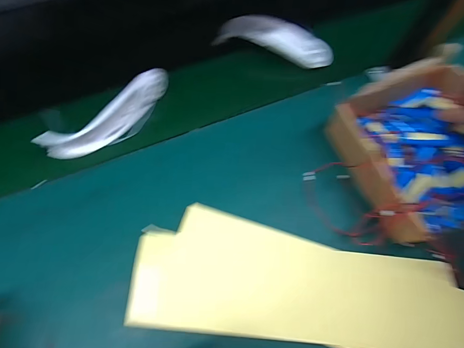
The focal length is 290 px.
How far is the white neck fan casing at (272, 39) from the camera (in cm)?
51.9
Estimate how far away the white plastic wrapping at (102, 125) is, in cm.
45.2
